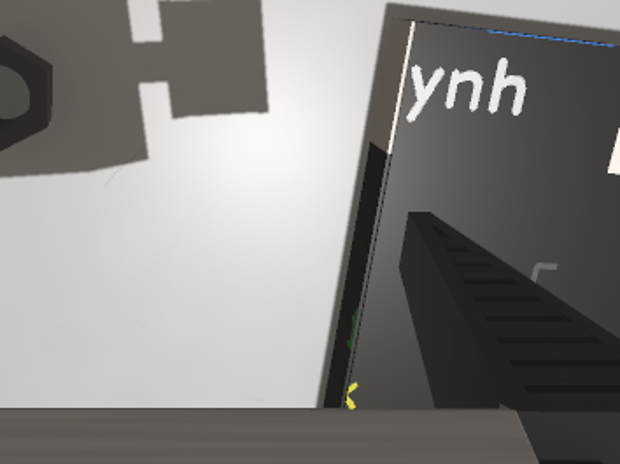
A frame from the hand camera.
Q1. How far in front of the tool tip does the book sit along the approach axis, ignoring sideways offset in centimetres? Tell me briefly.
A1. 7.2cm more.

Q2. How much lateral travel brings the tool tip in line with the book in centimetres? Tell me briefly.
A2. For the book: 13.7cm to the right.

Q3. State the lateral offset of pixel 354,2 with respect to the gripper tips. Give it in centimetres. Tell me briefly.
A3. Just about 5.9cm to the right.

